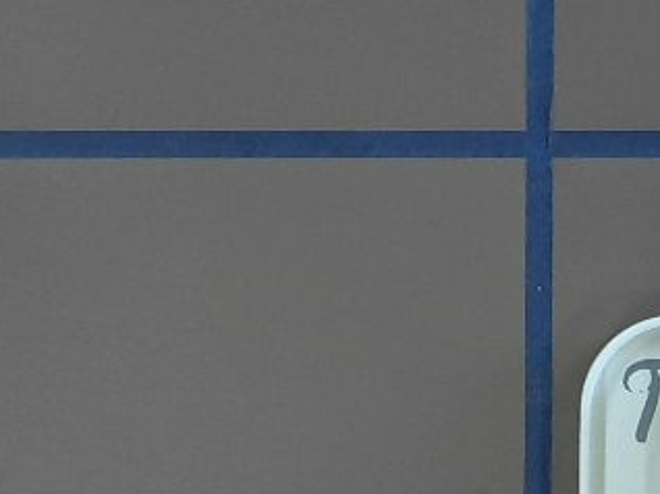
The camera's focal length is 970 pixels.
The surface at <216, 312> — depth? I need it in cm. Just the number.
35.7
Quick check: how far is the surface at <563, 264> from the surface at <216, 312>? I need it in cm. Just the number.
12.8
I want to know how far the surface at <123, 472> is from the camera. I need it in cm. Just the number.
36.3
